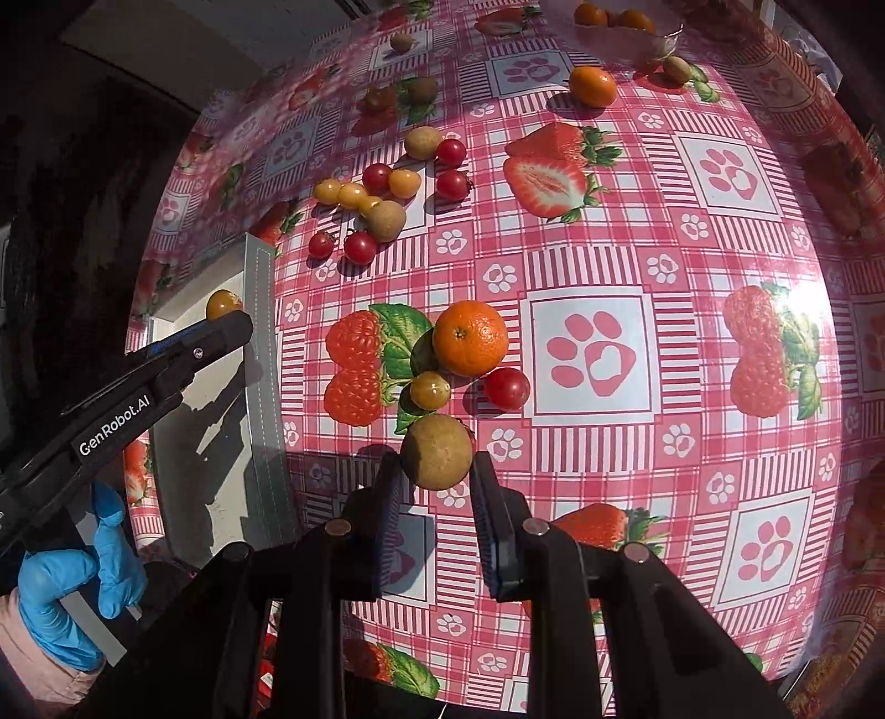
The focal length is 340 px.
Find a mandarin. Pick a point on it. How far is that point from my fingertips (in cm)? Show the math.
Where the fingertips would meet: at (436, 471), depth ≈ 12.9 cm
Mandarin: at (471, 331), depth ≈ 16.0 cm
Ahead = object depth - fingertip depth = 16.0 - 12.9 = 3.1 cm
Right of the fingertips ≈ 1.7 cm
Down from the fingertips ≈ -5.8 cm
Straight-line distance = √(ahead² + right² + down²) = √(3.1² + 1.7² + (-5.8)²) = 6.8 cm
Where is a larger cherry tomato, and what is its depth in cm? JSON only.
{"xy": [376, 176], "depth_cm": 21.0}
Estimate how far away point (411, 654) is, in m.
0.185
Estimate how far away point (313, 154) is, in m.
0.266
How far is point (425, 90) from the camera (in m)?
0.206
